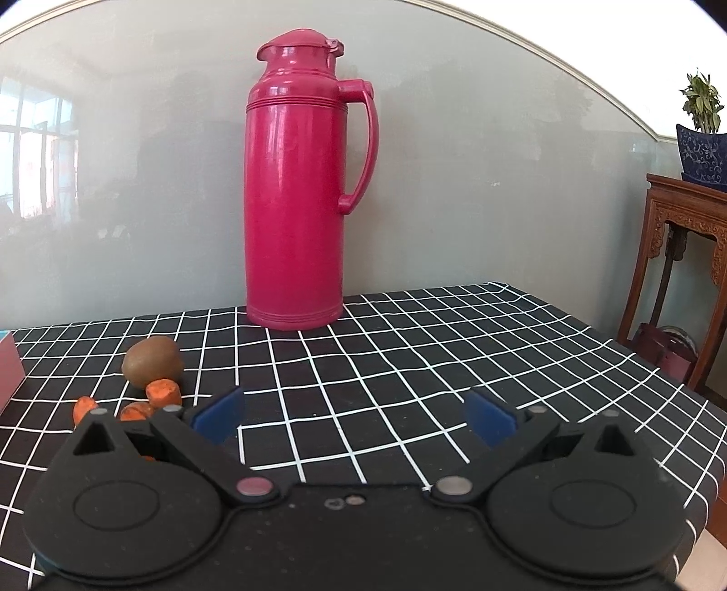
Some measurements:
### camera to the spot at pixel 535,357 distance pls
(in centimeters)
36.5 centimeters

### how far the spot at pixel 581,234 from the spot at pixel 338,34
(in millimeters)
732 millimeters

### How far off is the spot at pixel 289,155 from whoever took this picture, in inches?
13.8 inches

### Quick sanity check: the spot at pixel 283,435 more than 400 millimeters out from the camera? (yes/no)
no

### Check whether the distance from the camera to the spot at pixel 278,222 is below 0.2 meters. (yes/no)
no

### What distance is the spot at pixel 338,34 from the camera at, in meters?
0.402 meters

